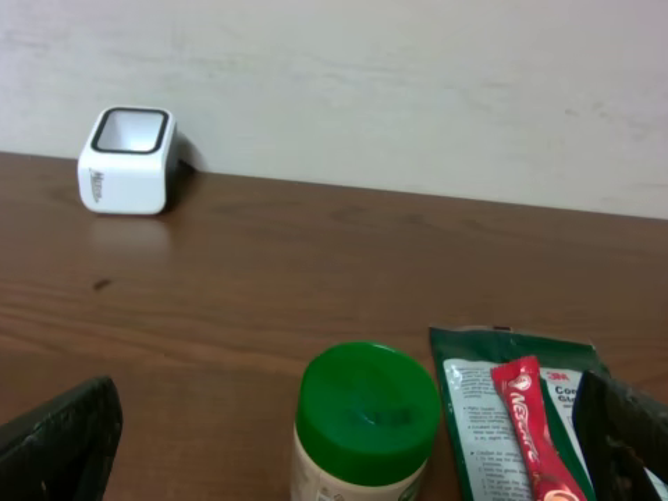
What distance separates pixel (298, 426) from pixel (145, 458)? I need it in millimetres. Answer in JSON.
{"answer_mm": 114}
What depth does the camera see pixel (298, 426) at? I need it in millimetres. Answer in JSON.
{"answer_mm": 206}
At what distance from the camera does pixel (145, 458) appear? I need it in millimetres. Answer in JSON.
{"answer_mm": 260}
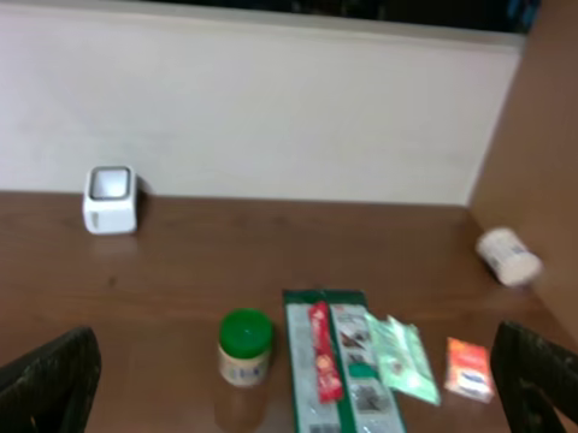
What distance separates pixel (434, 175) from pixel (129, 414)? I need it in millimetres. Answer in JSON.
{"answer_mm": 755}
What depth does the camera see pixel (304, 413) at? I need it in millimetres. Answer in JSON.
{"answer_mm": 483}
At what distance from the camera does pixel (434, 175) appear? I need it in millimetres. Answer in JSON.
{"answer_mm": 896}
